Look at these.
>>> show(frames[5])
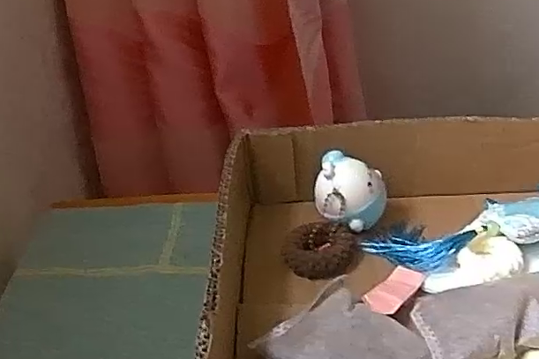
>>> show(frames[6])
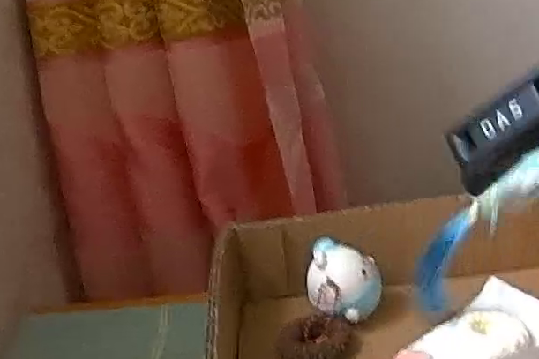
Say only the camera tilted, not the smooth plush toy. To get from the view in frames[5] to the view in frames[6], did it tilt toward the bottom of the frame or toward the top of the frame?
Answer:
toward the top of the frame
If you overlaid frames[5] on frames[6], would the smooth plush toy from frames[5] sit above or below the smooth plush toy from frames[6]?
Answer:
above
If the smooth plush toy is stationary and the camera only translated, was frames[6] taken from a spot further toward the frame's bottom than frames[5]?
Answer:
no
